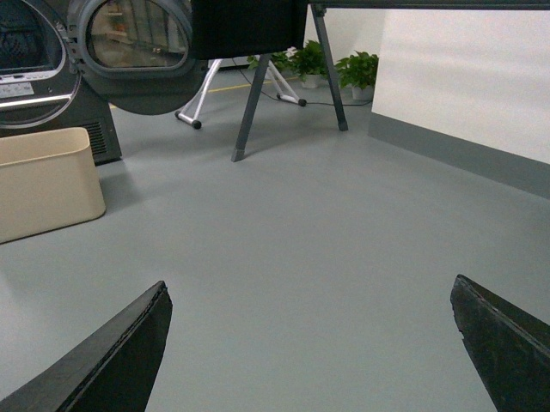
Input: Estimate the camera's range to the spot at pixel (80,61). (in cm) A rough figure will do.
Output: 118
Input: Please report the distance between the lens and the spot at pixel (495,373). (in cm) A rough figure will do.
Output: 8
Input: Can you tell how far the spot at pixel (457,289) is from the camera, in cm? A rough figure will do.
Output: 10
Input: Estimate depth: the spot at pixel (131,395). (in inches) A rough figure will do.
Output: 3
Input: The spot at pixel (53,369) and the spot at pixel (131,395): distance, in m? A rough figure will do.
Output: 0.02
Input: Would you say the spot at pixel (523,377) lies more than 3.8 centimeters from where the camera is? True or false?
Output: True.
